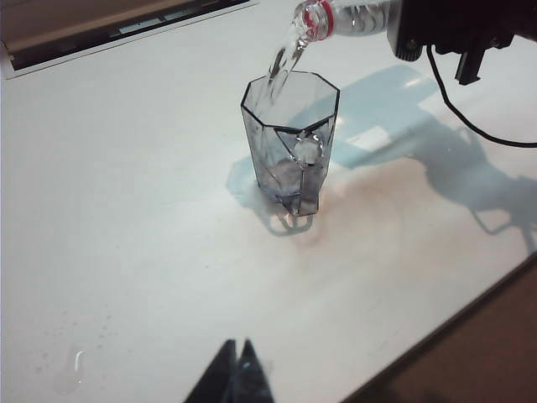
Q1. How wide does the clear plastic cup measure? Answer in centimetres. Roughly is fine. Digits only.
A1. 7

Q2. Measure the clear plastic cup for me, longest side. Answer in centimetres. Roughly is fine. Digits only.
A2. 12

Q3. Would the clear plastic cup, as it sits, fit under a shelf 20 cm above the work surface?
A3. Yes

